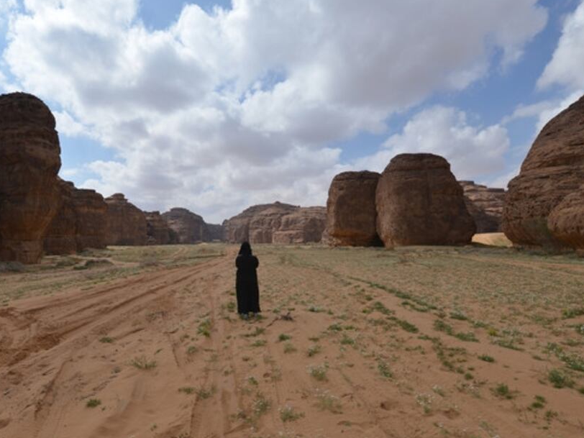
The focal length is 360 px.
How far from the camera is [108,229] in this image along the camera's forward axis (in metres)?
74.1

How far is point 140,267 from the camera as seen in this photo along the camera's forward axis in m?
23.4

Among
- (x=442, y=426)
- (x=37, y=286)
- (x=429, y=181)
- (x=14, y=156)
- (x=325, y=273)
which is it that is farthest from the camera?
(x=429, y=181)

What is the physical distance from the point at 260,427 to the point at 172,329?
4.91 metres

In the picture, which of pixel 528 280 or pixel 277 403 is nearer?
pixel 277 403

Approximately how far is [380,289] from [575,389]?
8576mm

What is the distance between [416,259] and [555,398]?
24.0 m

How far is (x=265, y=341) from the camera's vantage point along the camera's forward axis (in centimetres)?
738

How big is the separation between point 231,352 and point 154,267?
1857cm

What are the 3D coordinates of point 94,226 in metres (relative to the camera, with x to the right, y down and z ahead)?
(-33.63, 1.24, 57.18)

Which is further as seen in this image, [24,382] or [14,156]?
[14,156]

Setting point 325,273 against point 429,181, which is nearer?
point 325,273

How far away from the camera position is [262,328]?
836 cm

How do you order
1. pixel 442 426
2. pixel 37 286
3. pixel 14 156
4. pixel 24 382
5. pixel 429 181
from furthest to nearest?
pixel 429 181, pixel 14 156, pixel 37 286, pixel 24 382, pixel 442 426

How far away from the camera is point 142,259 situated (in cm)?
3542

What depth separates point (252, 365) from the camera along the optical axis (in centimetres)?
614

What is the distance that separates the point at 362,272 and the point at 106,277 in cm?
1349

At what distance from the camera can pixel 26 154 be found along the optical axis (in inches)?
1115

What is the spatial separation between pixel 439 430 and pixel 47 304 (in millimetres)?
10815

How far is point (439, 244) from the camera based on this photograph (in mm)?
45209

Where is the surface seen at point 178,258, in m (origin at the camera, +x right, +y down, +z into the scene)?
(-11.30, 3.89, 34.34)

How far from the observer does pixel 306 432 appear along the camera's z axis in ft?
13.4

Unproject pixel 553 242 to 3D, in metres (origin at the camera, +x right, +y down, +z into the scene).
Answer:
(18.69, 1.67, 28.79)
